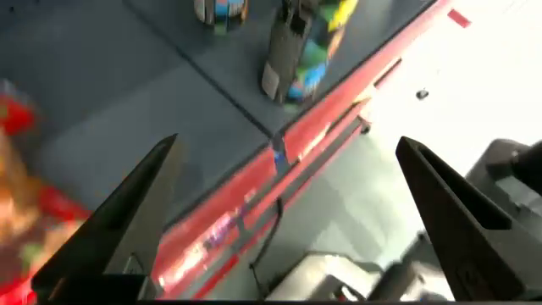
**what is distance of the yellow-lidded chip can at <296, 47> to the camera
In meters, please. Roughly is fine. Reply in plain English.**
In this image, the depth of the yellow-lidded chip can at <296, 47> is roughly 0.25 m.

**Which of point <354, 165> and point <51, 17> is at the front, depth-wise? Reply in plain English.**
Between point <354, 165> and point <51, 17>, the one that comes first in depth is point <51, 17>.

**Range to the red shelf lip at <254, 182> (meters)? Roughly is fine. Reply in plain English.**
The red shelf lip at <254, 182> is at a depth of 0.30 m.

